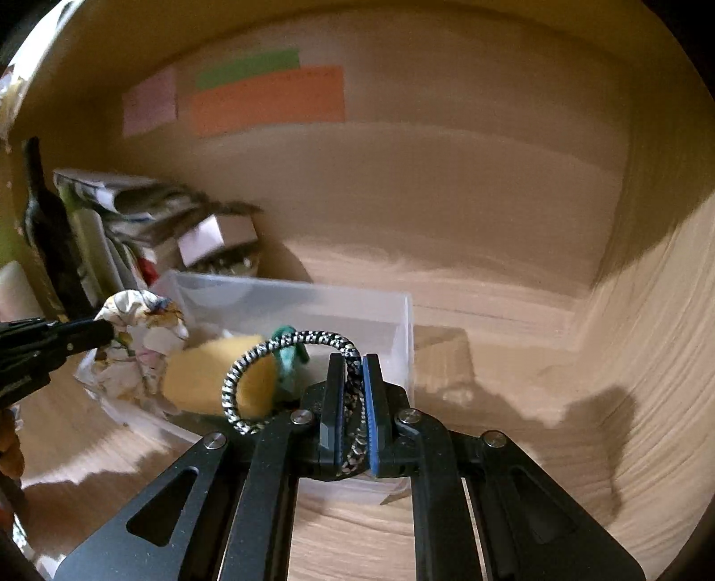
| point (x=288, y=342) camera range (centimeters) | 12.6 |
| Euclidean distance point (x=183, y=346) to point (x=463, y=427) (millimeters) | 222 |
